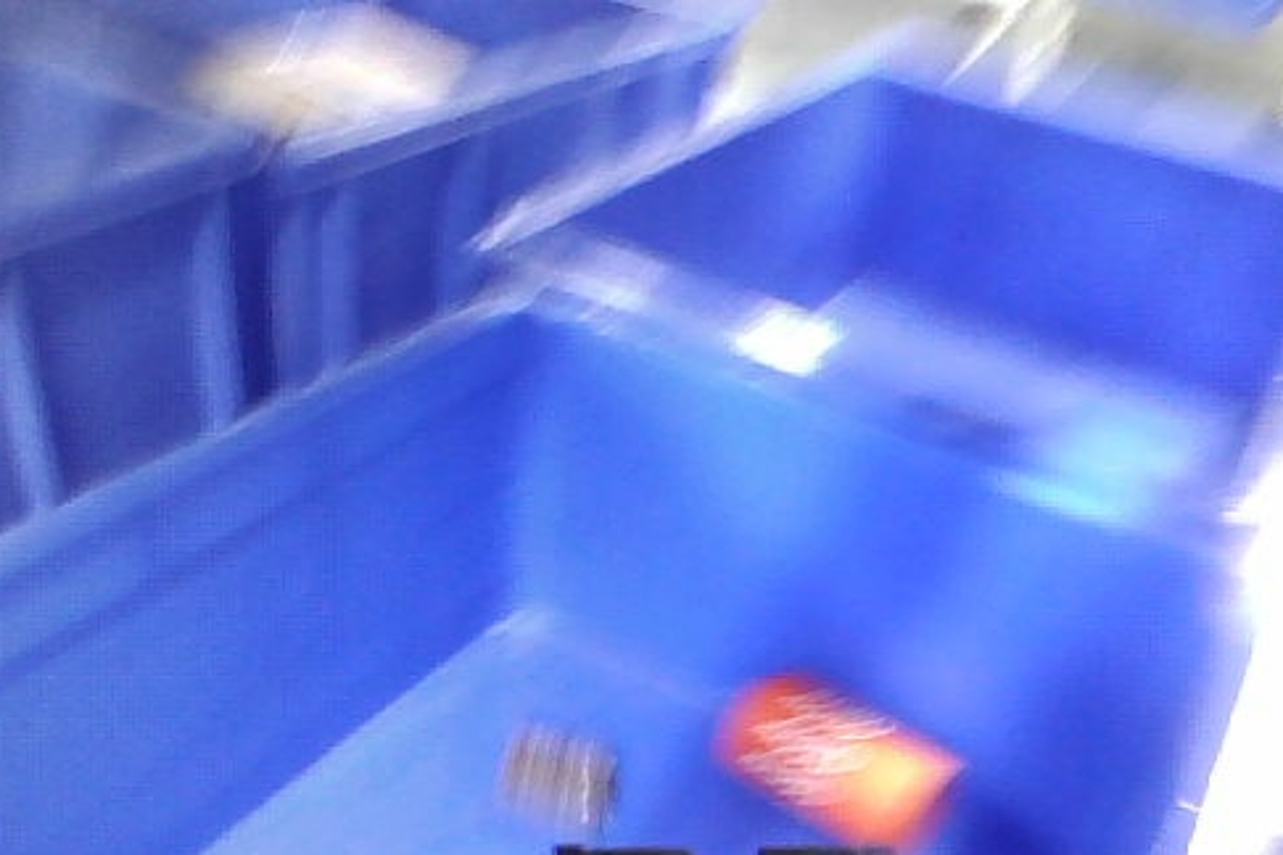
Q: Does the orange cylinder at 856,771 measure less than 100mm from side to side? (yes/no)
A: yes
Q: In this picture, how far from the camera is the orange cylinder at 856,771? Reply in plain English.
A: The orange cylinder at 856,771 sits 53.5cm from the camera.
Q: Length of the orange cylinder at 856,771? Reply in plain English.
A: The estimate for the length of the orange cylinder at 856,771 is 10.2cm.
